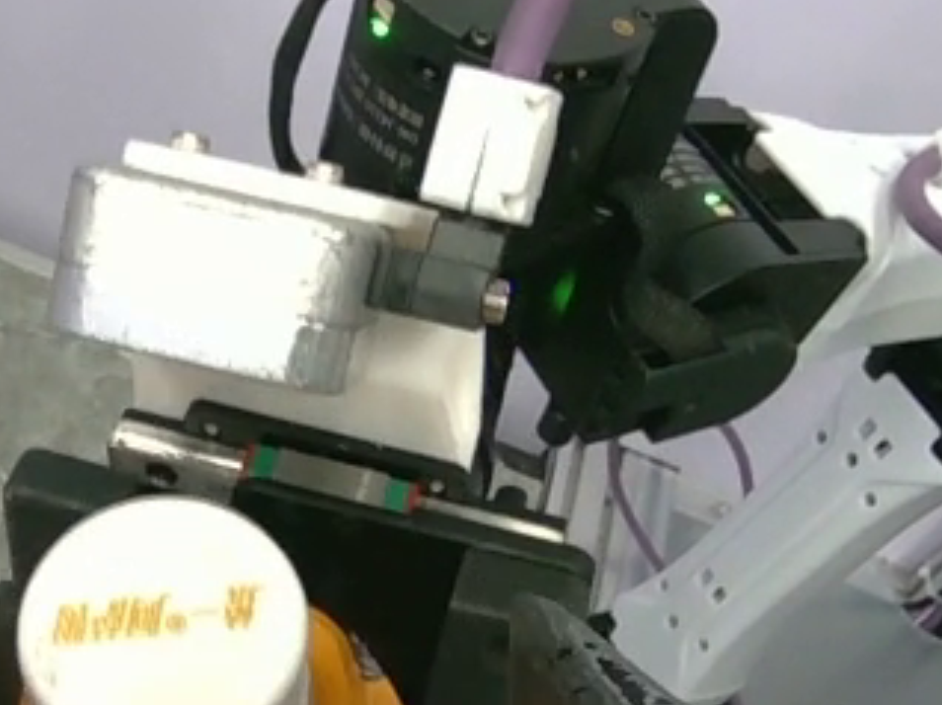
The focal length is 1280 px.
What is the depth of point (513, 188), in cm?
17.3
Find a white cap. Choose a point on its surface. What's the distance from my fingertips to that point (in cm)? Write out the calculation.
Where the fingertips would meet: pixel (264, 620), depth ≈ 14.9 cm
White cap: pixel (167, 623), depth ≈ 13.1 cm
Forward = object depth − fingertip depth = 13.1 − 14.9 = -1.8 cm
Right of the fingertips ≈ -0.9 cm
Down from the fingertips ≈ -0.2 cm
Total distance = √(forward² + right² + down²) = √((-1.8)² + (-0.9)² + (-0.2)²) = 2.0 cm
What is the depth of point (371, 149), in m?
0.248
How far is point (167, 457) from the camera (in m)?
0.220
